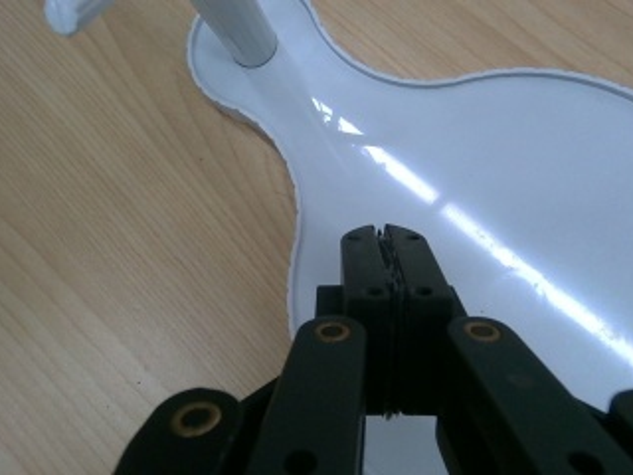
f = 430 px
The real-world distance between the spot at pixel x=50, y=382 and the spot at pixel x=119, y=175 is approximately 10.0 centimetres.
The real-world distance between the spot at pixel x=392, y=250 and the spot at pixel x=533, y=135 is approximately 8.9 centimetres.
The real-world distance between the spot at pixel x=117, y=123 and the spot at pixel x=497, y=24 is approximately 17.4 centimetres.
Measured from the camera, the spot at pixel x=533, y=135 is 15.5 centimetres away.
